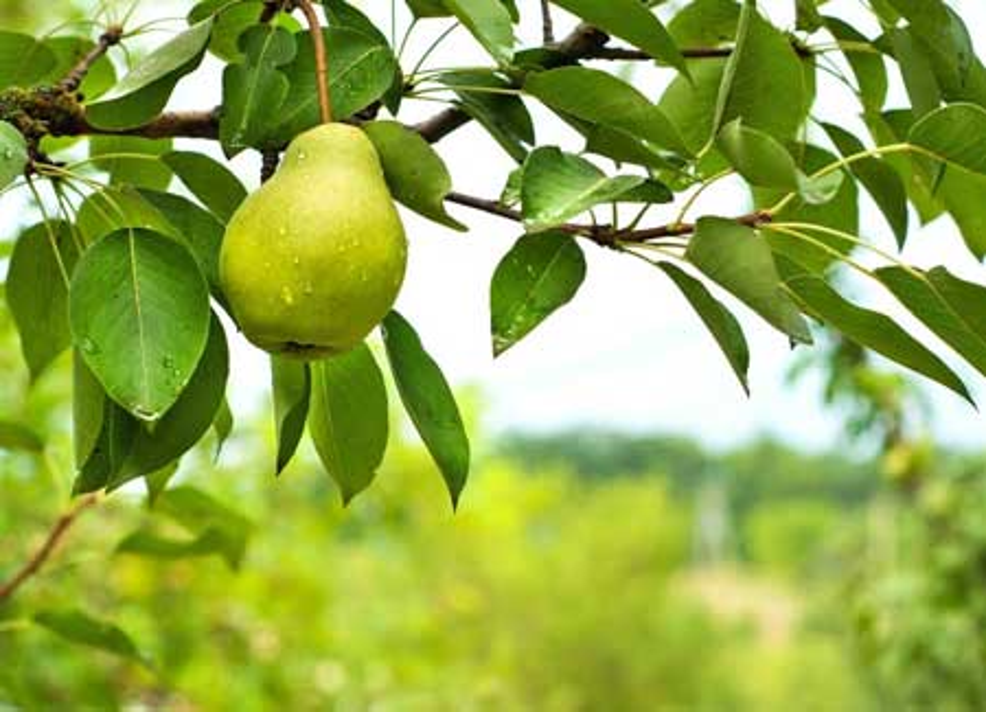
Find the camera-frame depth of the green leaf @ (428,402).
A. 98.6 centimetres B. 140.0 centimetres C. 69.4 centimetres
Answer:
A.
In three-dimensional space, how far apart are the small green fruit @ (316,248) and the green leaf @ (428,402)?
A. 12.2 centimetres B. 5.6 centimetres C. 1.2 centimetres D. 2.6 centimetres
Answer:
A.
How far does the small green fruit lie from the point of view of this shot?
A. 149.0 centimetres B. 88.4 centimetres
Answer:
B.
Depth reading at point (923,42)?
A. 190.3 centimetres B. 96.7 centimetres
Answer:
B.
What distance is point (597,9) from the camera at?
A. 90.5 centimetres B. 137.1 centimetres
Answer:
A.
